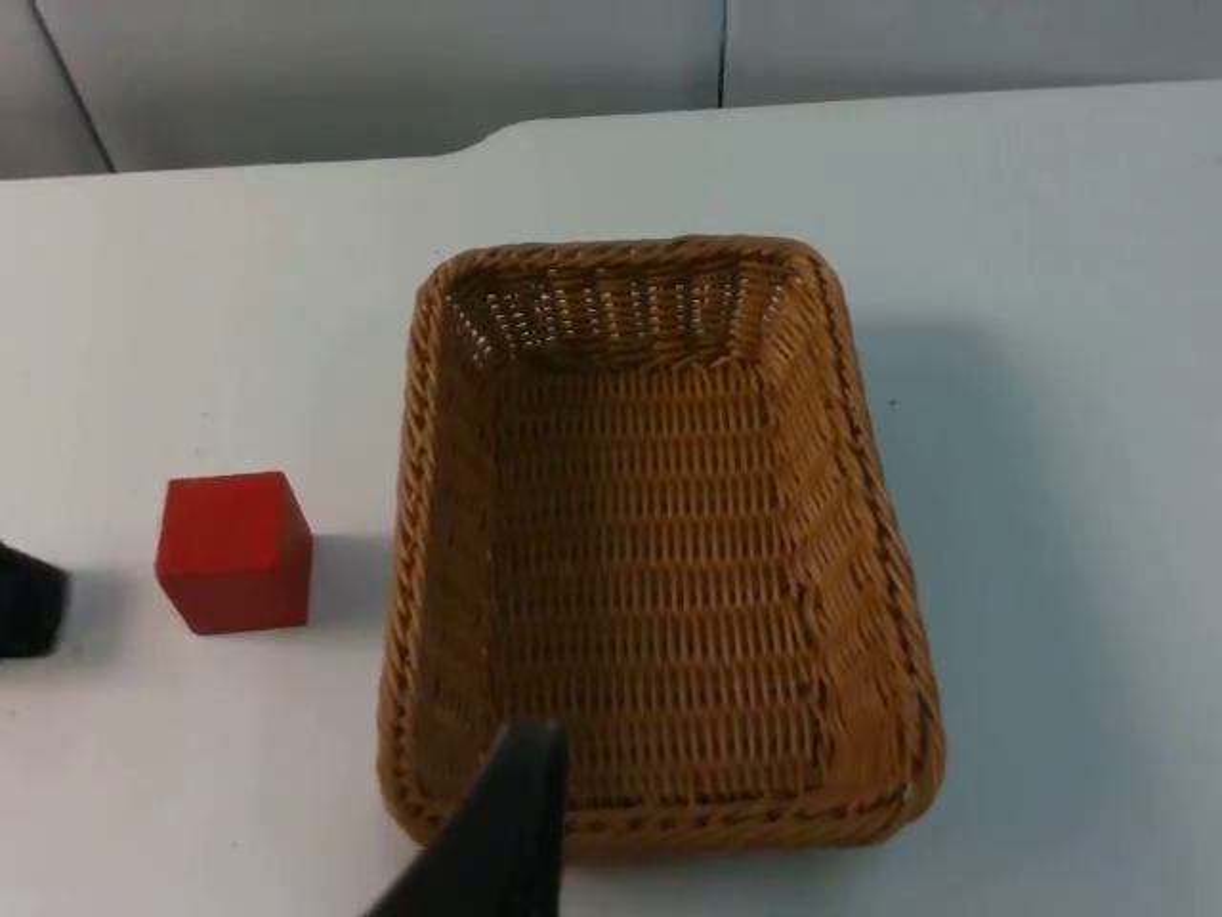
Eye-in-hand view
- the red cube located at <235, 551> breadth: 6.9 centimeters.
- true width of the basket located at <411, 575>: 20.0 centimeters.
